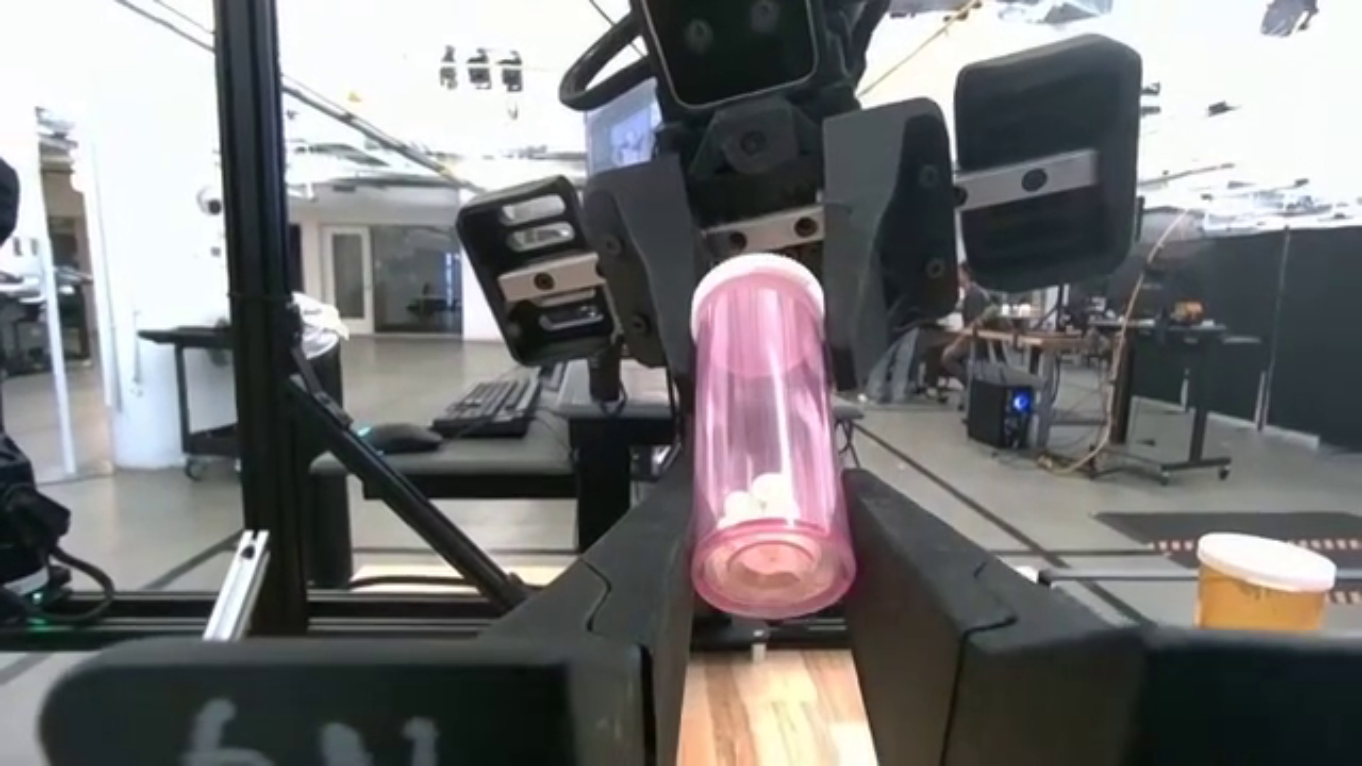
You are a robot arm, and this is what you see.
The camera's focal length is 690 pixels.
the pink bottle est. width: 21 mm.
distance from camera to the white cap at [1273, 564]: 288 mm.
